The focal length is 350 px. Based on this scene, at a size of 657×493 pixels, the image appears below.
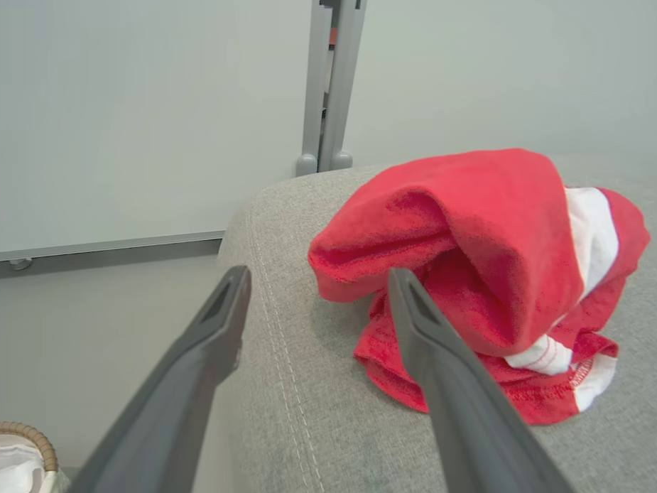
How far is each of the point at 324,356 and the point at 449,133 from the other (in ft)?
2.034

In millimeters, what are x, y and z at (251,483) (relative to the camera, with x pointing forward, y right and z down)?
(205, -47, 144)

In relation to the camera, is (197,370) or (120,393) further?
(120,393)

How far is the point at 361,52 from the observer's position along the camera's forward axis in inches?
21.73

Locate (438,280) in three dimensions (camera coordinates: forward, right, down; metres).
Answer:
(0.160, 0.050, 0.016)

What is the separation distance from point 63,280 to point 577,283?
0.788 metres

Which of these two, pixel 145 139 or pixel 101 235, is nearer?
pixel 145 139

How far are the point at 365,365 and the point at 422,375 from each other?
11.5 centimetres

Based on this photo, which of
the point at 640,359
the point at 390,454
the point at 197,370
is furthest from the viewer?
the point at 640,359

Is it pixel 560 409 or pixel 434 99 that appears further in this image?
pixel 434 99

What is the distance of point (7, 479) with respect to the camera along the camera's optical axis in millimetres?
270

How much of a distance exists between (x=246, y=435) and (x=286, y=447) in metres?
0.042

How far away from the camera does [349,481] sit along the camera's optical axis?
0.556 ft

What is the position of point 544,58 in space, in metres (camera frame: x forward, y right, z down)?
(0.648, 0.397, -0.345)

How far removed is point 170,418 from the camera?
61 mm

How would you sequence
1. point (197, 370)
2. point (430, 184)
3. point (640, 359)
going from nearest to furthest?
point (197, 370)
point (430, 184)
point (640, 359)

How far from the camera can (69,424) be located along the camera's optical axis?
45.3cm

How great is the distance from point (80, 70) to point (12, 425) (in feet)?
1.439

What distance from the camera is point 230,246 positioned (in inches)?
13.24

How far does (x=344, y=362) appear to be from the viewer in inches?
8.24

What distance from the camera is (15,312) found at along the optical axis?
56.8cm

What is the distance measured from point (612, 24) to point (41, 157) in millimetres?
1007

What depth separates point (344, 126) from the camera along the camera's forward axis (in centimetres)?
62.8
